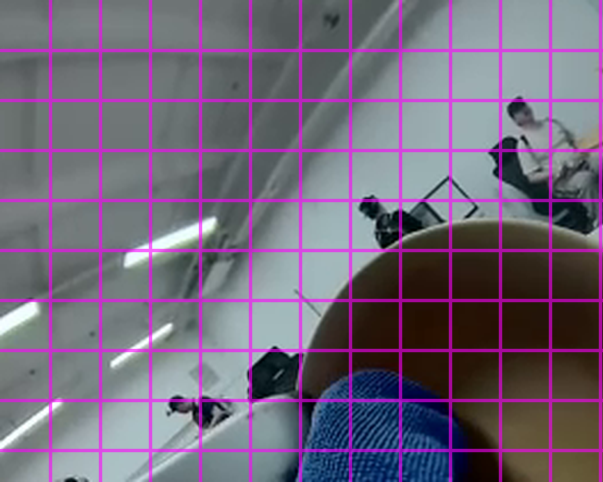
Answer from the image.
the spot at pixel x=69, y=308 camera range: 4.13 m.
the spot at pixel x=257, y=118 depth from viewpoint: 3.79 m.
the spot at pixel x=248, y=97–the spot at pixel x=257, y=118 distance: 0.39 m.
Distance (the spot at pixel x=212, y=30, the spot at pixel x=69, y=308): 3.54 m.
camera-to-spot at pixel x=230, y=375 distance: 5.83 m.
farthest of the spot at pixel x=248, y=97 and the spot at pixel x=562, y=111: The spot at pixel x=248, y=97.
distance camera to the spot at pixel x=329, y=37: 3.46 m.
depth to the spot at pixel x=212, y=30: 3.01 m.
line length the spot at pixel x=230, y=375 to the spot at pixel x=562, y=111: 6.01 m.
